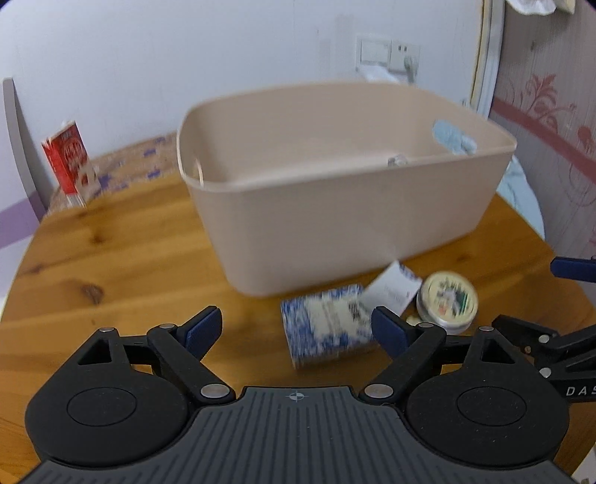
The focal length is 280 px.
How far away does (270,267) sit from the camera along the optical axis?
0.189 metres

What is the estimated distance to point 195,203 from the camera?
0.157 metres

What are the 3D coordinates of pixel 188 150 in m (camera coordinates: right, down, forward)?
(-0.090, -0.077, 0.207)

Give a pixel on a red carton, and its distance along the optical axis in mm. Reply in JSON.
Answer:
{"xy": [66, 164], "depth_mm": 291}

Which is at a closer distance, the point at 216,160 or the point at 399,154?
the point at 216,160

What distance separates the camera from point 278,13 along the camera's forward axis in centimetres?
40.5

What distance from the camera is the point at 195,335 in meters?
0.110

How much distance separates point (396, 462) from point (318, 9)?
0.640 metres

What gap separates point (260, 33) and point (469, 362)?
1.944 ft

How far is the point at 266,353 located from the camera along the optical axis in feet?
0.636

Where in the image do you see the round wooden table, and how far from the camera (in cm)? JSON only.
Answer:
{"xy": [111, 260], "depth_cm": 26.4}

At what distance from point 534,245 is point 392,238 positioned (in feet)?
0.772

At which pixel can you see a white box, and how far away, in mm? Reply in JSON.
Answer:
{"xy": [391, 288], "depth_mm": 198}

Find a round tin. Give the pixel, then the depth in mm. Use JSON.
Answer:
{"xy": [446, 302], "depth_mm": 193}

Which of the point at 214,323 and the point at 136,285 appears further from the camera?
the point at 136,285

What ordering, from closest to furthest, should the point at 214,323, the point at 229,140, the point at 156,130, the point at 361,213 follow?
the point at 214,323 → the point at 361,213 → the point at 229,140 → the point at 156,130

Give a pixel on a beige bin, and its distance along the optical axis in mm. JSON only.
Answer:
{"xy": [346, 208], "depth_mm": 162}

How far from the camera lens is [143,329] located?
0.677 feet

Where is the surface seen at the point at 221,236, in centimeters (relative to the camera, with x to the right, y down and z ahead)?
(-4.6, -0.5, 16.6)

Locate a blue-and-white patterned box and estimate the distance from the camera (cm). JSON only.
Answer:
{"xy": [323, 327], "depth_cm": 18.4}

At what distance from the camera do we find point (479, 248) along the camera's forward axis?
258mm

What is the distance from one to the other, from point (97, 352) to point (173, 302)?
0.523 feet

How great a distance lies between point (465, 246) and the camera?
0.855ft
